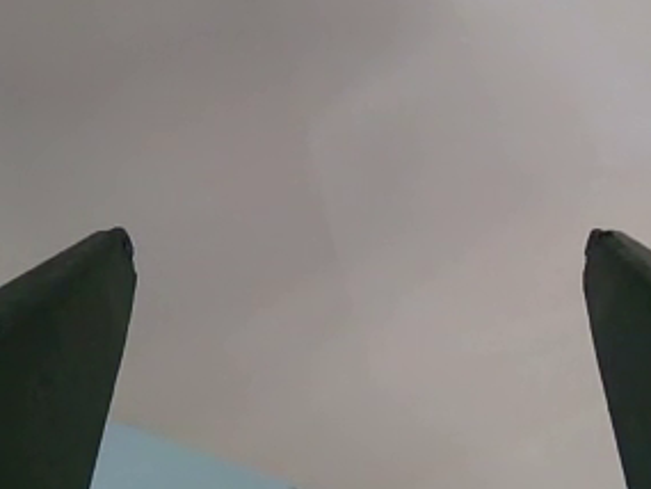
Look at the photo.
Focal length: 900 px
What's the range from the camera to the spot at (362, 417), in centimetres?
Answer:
27.5
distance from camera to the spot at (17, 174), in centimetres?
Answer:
22.8
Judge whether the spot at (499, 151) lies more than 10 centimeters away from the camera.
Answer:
yes
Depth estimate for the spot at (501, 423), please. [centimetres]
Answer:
27.9
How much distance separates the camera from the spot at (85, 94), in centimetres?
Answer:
21.7
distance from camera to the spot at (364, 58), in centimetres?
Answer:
21.3
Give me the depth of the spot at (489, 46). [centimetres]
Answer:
21.2
